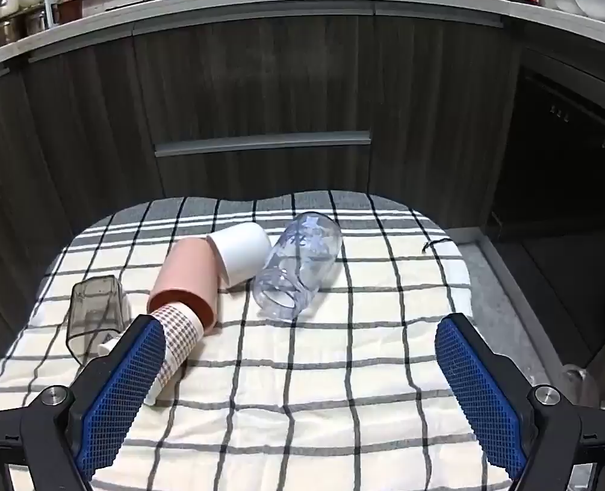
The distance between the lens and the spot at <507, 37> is 752mm.
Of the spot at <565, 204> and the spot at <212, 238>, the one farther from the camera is the spot at <565, 204>.
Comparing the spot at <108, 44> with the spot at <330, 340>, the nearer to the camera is the spot at <330, 340>.
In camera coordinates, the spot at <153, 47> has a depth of 758mm.
